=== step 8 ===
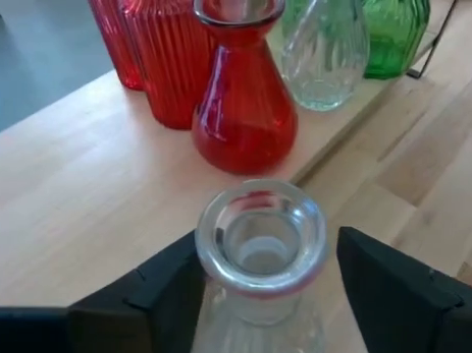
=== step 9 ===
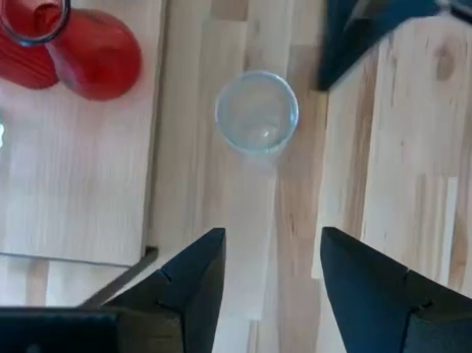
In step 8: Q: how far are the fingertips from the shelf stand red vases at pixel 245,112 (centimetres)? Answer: 9.3
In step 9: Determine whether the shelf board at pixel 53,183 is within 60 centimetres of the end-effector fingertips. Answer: Yes
